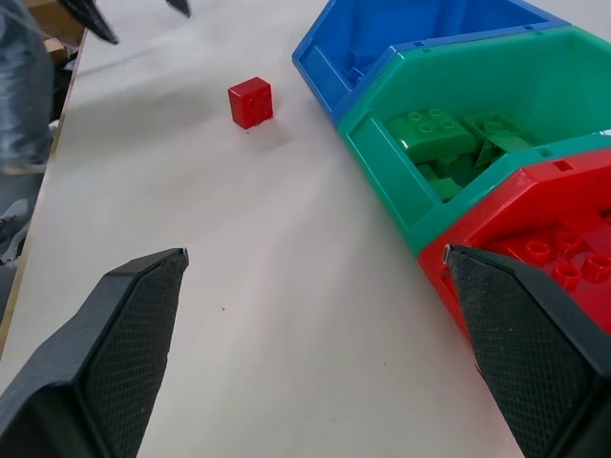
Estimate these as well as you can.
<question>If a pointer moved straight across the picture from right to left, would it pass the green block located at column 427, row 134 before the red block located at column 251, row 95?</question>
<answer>yes</answer>
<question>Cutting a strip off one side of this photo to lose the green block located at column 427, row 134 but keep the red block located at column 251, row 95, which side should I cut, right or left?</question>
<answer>right</answer>
